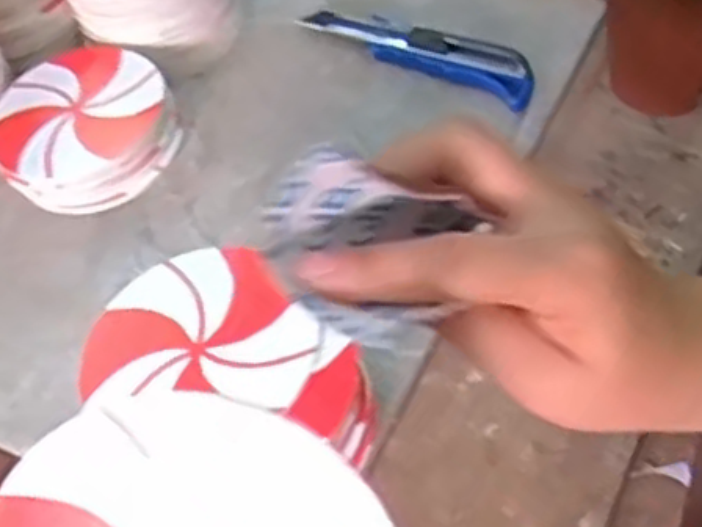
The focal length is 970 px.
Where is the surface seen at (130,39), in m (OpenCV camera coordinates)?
(-0.131, -0.138, 0.623)

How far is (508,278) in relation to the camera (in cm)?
25.4

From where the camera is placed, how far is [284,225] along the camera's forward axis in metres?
0.255

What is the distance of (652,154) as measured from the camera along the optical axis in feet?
1.840

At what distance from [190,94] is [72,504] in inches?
16.86

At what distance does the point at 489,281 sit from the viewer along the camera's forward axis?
0.833 ft

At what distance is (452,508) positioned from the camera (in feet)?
1.579

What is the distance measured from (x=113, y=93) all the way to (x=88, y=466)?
1.314 ft

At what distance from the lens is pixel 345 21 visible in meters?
0.636

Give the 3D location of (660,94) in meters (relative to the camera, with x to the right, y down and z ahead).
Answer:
(0.187, -0.102, 0.562)

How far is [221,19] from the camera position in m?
0.641

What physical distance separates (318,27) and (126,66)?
4.74 inches

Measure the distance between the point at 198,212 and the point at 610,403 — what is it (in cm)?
36.6

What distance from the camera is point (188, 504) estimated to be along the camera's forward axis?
240 mm

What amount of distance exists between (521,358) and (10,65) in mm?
485

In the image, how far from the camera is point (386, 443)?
50.2 centimetres

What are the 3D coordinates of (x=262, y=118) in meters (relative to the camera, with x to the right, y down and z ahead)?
(-0.052, -0.091, 0.620)

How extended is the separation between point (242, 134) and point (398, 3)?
0.137 meters
